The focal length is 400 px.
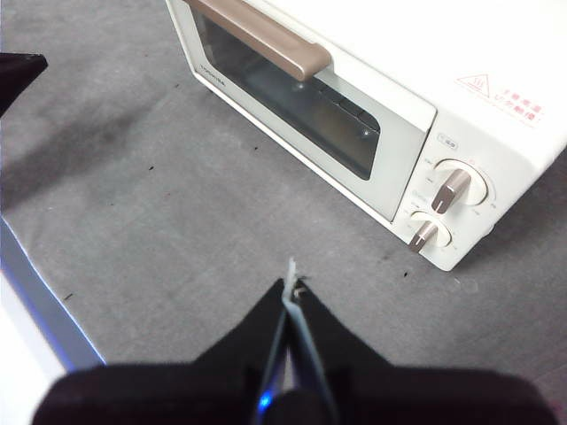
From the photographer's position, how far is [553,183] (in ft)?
1.399

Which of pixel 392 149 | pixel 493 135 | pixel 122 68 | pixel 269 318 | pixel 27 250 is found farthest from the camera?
pixel 122 68

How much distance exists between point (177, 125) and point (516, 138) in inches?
14.82

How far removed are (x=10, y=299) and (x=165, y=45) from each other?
14.17 inches

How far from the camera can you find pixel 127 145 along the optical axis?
47.0 centimetres

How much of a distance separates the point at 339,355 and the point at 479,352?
32.8 centimetres

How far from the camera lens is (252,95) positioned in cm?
42.4

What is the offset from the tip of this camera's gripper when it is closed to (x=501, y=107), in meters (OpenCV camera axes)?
(0.116, -0.083, 0.086)

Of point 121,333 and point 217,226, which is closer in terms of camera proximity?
point 121,333

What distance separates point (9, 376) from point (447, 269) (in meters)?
0.404

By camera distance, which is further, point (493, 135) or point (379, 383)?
point (493, 135)

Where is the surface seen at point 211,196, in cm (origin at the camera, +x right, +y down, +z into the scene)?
(-8.7, -1.7, 43.5)

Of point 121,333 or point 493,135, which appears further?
point 121,333

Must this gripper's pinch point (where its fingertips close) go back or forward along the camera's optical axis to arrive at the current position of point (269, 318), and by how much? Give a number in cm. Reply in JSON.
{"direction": "back", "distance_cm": 3.4}

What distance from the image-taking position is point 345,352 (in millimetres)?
84

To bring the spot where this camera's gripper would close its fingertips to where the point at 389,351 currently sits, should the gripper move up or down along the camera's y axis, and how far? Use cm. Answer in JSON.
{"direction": "down", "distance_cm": 9.9}

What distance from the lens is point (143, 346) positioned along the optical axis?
1.207 ft

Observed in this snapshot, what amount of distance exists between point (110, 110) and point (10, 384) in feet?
1.030

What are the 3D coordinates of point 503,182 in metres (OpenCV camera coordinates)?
(0.123, -0.016, 0.233)

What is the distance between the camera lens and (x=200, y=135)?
47.2 centimetres

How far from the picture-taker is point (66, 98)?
1.657ft

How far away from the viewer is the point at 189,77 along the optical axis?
515 mm

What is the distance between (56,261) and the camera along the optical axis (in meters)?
0.407

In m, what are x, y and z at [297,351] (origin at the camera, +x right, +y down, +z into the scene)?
(0.002, 0.037, 0.105)

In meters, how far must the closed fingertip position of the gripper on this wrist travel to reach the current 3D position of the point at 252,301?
0.259

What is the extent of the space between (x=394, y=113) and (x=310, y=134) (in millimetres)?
136

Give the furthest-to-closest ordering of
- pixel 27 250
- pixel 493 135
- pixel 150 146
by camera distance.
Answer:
1. pixel 150 146
2. pixel 27 250
3. pixel 493 135
